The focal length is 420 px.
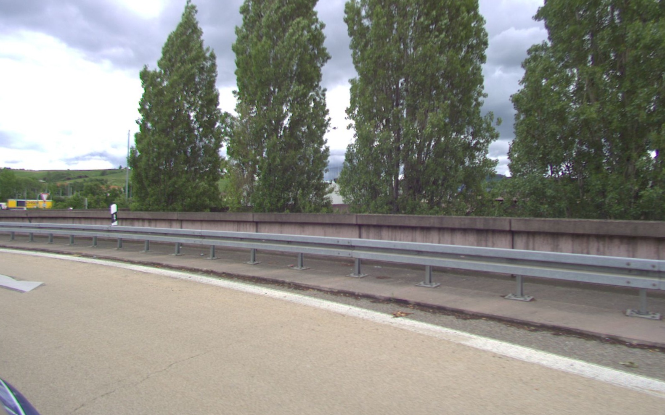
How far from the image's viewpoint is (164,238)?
10.0m

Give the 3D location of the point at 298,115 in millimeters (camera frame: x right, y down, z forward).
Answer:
(-1840, -4862, 22686)

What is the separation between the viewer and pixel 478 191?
734 inches

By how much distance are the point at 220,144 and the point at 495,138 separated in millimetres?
18105

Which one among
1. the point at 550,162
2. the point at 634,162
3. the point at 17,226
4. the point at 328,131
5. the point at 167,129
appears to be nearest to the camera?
the point at 634,162

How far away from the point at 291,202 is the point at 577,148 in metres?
14.8

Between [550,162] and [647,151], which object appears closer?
[647,151]

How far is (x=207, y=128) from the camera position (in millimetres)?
28908

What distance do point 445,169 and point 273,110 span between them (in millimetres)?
10278

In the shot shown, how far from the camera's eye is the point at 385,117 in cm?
1724

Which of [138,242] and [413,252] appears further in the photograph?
[138,242]

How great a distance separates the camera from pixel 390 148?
16395 mm

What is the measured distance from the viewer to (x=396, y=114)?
16.8m

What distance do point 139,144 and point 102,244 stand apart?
17.4 meters

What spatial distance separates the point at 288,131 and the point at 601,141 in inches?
680

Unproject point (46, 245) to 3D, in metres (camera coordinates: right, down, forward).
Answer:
(-9.03, 1.16, 13.68)

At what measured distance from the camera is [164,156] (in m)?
26.1

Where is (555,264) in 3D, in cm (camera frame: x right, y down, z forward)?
(261, 65, 485)

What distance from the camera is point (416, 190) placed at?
17307mm

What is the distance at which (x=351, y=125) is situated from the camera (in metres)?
18.9

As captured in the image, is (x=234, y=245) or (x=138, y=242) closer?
(x=234, y=245)

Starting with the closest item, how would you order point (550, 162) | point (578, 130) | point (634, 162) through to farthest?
point (578, 130), point (634, 162), point (550, 162)

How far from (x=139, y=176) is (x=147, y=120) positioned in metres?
3.60
